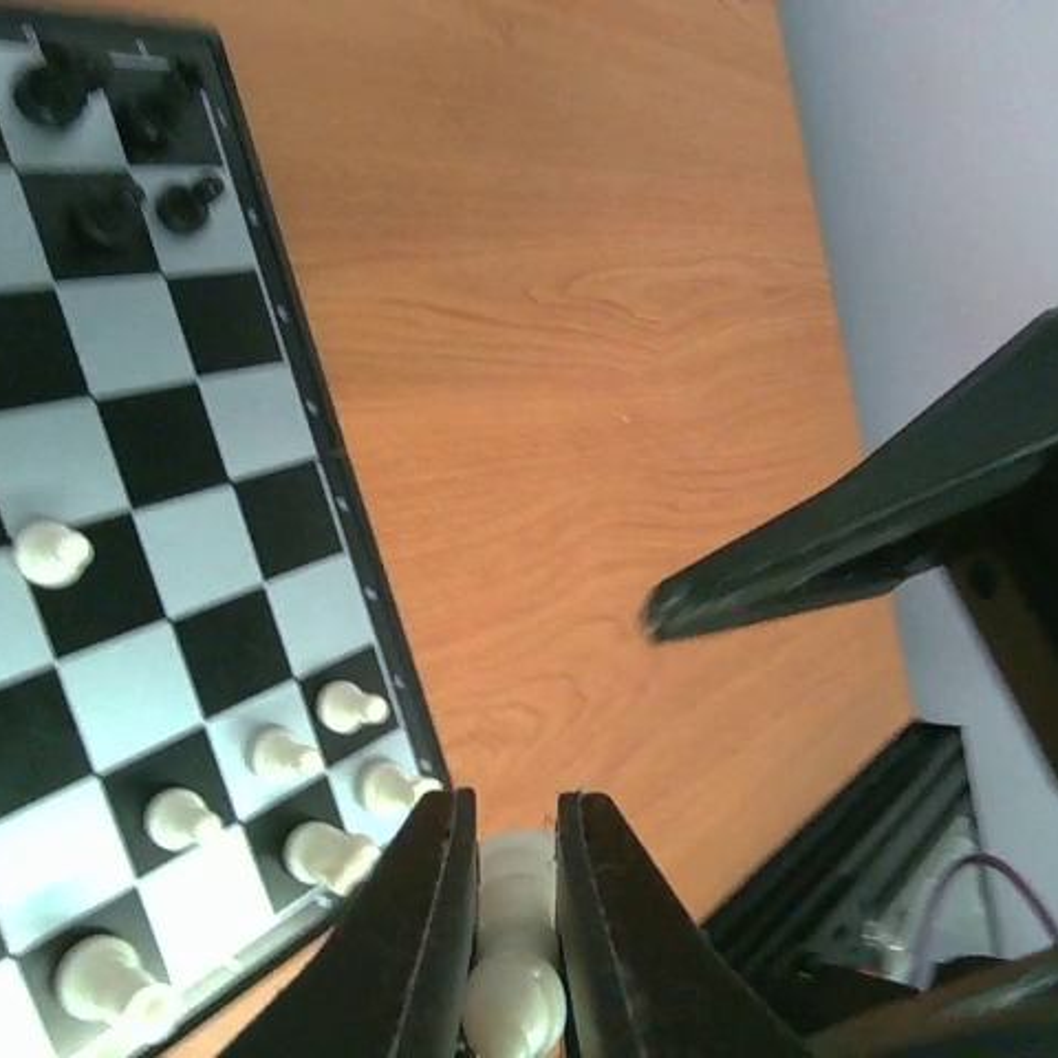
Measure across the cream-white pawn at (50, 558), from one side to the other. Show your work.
Actual span ≈ 1.5 cm
Opposite edges: (42, 584), (61, 526)
Apparent span = √((61 - 42)² + (584 - 526)²) = 61 px
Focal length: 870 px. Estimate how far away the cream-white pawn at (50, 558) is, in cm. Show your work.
Distance = focal length · actual span / apparent span = 870 · 1.5 / 61 = 21.4 cm
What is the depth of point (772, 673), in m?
0.50
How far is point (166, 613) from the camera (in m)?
0.24
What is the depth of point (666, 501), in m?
0.44
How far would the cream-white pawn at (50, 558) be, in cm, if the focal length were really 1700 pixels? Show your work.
Distance = focal length · actual span / apparent span = 1700 · 1.5 / 61 = 41.8 cm
